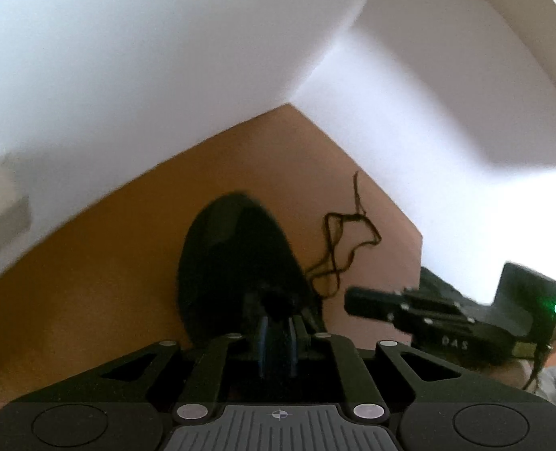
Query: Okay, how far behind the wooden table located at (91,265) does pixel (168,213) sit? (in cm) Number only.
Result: 7.4
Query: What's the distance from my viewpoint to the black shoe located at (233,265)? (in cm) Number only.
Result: 20.8
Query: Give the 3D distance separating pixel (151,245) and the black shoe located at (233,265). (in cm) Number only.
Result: 9.7
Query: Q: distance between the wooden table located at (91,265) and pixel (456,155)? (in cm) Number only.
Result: 61.0
